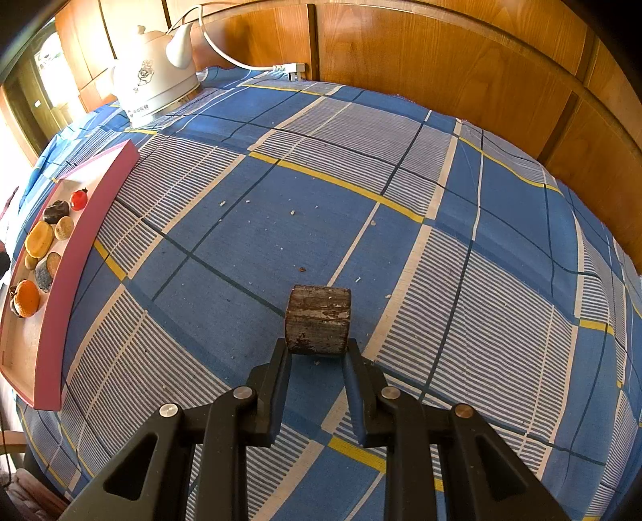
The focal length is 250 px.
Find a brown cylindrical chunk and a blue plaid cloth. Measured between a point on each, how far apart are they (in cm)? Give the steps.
Brown cylindrical chunk: pixel (317, 314), depth ≈ 10.3 cm
Blue plaid cloth: pixel (493, 293), depth ≈ 13.8 cm
Difference in the image plane ≈ 12.2 cm
Depth difference = 13.8 - 10.3 = 3.5 cm
Total distance = √(difference in the image plane² + depth difference²) = √(12.2² + 3.5²) = 12.7 cm
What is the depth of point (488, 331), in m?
0.127
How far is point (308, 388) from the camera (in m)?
0.118
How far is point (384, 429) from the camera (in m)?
0.064
